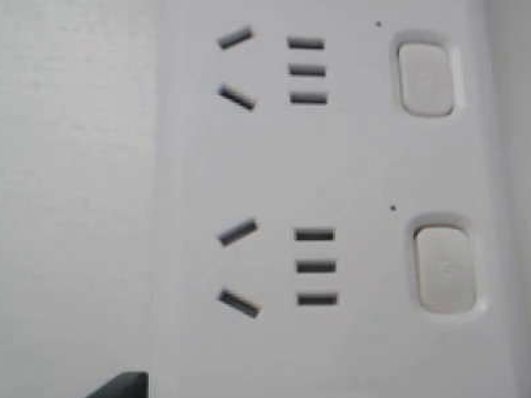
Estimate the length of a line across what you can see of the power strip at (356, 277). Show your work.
Real size: about 6.9 cm
Edges: (157, 277), (515, 277)
Apparent size = 515 - 157 = 358 px
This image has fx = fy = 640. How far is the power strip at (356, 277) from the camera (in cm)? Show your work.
Distance from the camera = focal length * real size / apparent size = 640 * 6.9 / 358 = 12.3 cm
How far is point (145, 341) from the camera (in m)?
0.14
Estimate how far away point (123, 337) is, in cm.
13.9
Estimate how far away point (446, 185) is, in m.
0.13
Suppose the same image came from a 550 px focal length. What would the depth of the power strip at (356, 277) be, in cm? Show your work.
Distance from the camera = focal length * real size / apparent size = 550 * 6.9 / 358 = 10.6 cm
